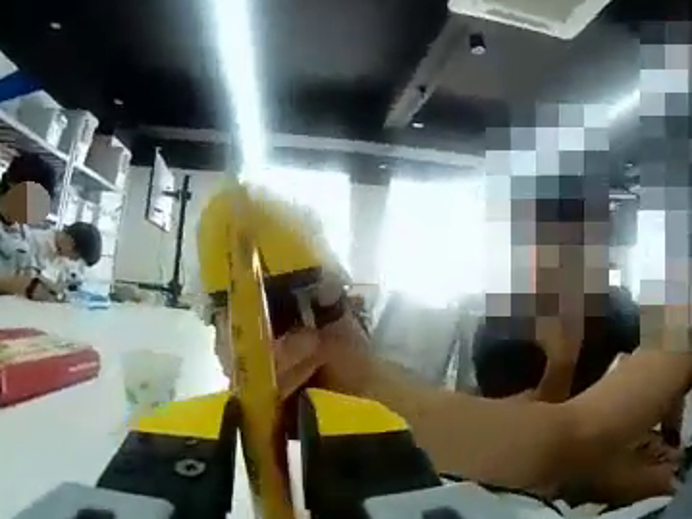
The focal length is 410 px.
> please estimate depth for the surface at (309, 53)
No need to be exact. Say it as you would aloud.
ten feet
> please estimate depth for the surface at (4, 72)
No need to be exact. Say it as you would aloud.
eight feet
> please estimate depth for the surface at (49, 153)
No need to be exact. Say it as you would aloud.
nine feet
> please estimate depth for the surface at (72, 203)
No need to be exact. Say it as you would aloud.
eleven feet
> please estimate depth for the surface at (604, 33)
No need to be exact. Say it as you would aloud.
seven feet
